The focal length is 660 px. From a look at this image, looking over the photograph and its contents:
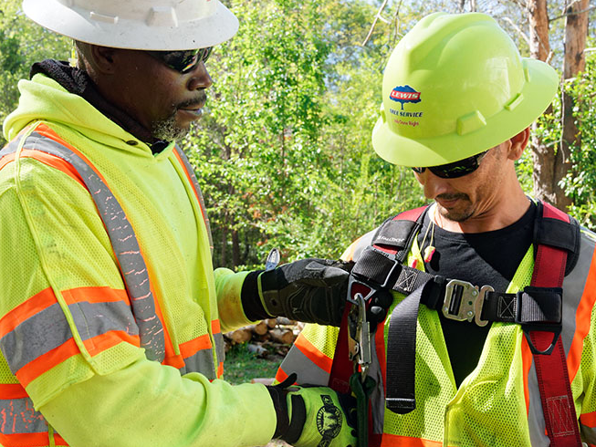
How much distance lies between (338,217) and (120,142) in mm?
7246

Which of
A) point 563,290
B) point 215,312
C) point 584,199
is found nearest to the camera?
point 563,290

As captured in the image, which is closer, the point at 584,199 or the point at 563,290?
the point at 563,290

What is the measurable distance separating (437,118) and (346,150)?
11.5 metres

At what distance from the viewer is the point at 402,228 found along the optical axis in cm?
221

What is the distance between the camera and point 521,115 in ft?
6.50

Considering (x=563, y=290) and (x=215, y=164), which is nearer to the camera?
(x=563, y=290)

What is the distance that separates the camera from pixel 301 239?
936 centimetres

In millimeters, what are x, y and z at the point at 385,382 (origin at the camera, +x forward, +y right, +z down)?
(2030, 270, 490)

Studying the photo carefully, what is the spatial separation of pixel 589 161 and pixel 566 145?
320mm

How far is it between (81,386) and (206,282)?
2.04 ft

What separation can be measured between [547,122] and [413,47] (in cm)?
639

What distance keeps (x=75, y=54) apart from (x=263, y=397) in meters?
1.22

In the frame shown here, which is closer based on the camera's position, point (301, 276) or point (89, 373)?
point (89, 373)

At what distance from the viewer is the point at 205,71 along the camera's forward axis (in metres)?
2.09

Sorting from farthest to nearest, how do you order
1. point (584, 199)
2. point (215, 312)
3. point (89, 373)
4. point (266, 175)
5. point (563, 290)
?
point (266, 175), point (584, 199), point (215, 312), point (563, 290), point (89, 373)

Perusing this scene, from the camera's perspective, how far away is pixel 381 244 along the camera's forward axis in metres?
2.21

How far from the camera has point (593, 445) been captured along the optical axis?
194 cm

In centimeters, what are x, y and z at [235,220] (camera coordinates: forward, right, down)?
(1422, -135, -7)

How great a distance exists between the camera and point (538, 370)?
181cm

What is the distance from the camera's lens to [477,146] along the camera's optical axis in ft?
6.33

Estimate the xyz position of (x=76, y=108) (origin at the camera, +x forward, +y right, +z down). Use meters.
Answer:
(1.87, -0.62, -0.32)

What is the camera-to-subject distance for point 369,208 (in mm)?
9122
